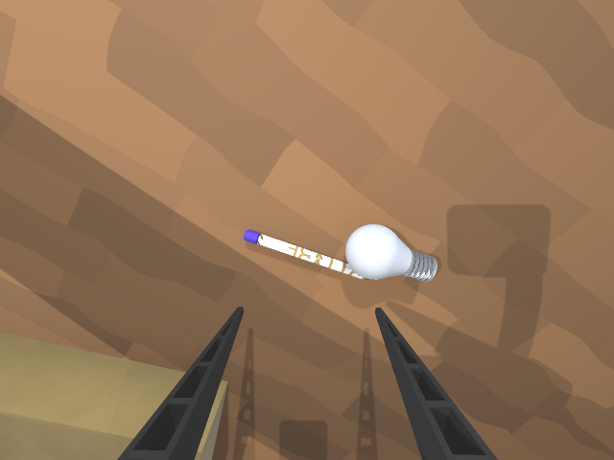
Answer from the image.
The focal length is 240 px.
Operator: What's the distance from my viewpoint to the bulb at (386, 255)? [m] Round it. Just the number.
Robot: 0.13
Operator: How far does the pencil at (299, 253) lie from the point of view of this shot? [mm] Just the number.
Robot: 159
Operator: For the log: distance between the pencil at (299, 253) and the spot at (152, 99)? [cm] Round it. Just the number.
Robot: 13
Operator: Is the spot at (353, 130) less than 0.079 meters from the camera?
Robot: Nope
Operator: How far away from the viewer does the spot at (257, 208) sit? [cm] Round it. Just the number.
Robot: 16
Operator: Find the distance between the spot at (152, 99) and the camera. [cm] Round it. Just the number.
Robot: 14
